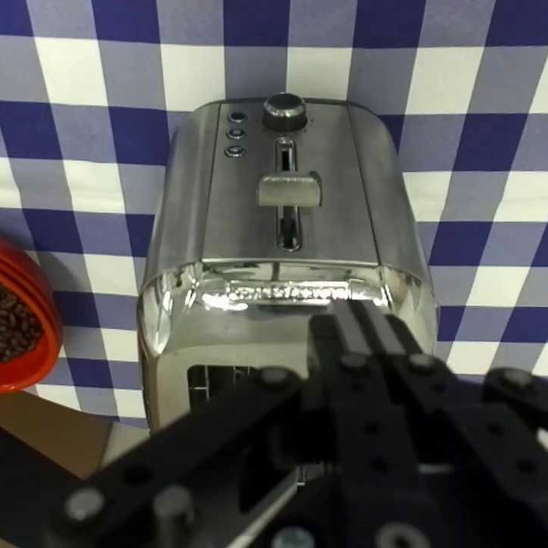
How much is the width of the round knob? 0.9 inches
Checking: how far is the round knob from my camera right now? 12.6 inches
